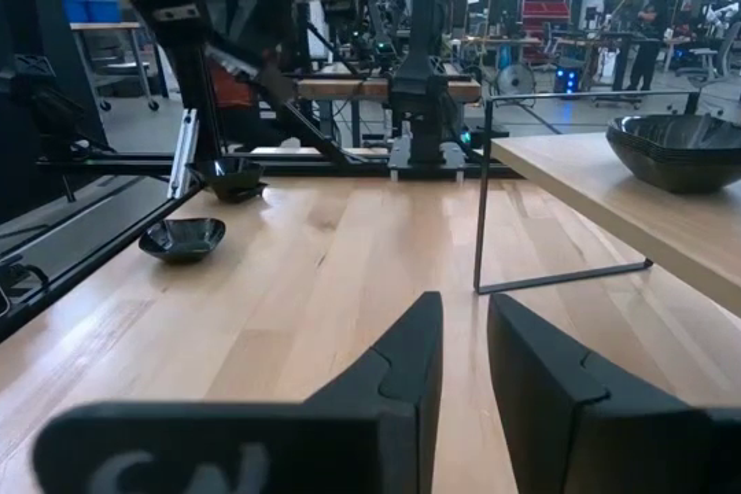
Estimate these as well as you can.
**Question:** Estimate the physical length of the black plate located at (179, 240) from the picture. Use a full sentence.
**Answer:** Based on the photo, the length of the black plate located at (179, 240) is estimated at 91 millimetres.

